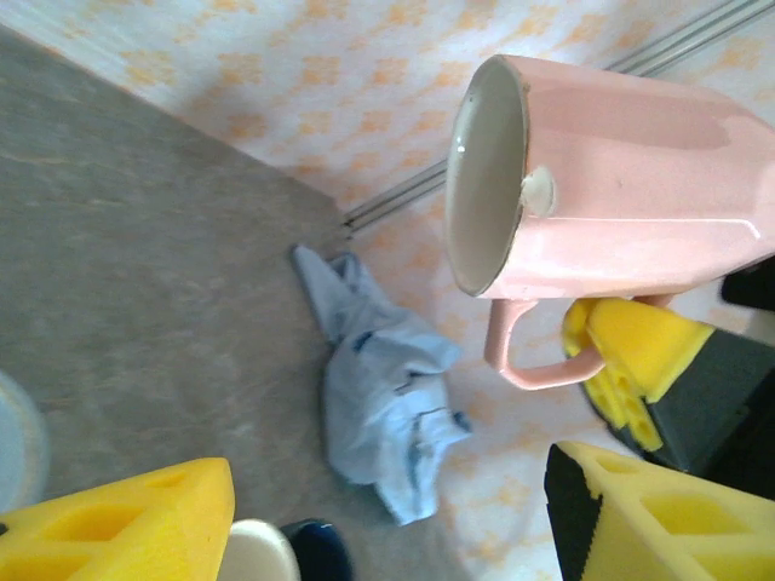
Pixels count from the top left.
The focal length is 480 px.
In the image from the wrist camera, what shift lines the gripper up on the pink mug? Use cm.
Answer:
Right by 6.2 cm and up by 4.0 cm.
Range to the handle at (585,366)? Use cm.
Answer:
18.9 cm.
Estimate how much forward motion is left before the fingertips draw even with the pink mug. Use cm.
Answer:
7.1 cm.
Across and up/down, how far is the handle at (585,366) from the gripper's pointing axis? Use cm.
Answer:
Right by 7.9 cm and down by 3.7 cm.
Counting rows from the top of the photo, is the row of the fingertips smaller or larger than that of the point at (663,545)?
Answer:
Smaller.
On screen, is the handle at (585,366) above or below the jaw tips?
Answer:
Above.
